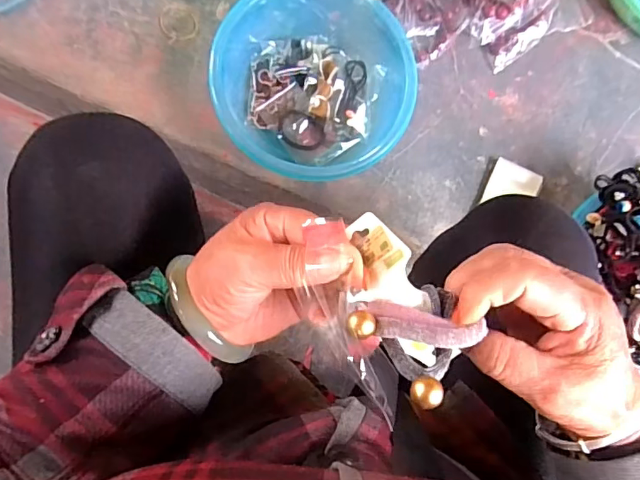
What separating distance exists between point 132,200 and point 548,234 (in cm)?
31.0

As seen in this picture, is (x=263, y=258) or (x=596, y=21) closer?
(x=263, y=258)

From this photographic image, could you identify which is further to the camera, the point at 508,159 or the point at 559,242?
the point at 508,159

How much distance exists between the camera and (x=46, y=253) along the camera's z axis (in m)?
0.319

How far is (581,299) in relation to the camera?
23.5 centimetres

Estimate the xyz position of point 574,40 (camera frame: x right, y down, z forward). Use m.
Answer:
(0.332, -0.257, 0.700)

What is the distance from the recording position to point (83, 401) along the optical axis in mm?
261

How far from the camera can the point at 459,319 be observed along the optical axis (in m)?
0.247

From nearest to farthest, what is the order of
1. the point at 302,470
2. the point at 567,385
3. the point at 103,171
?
the point at 302,470 → the point at 567,385 → the point at 103,171

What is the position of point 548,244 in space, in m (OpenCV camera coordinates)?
(0.179, 0.005, 0.399)

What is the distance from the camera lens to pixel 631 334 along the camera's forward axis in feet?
1.809

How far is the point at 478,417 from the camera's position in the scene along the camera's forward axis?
378 mm

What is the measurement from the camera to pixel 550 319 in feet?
0.783

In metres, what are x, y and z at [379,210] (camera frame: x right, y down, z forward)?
(0.074, -0.035, 0.637)

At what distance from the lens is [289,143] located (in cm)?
61.7

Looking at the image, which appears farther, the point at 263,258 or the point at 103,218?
the point at 103,218

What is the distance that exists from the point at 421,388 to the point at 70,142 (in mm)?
256

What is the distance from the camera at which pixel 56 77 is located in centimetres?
61.7

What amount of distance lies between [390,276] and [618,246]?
1.365 ft

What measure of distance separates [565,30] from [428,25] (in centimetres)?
19.1

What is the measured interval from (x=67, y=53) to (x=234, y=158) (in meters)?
0.230

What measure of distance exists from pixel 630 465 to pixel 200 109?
0.562 metres

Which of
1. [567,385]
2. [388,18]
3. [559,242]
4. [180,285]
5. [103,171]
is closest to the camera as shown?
[567,385]
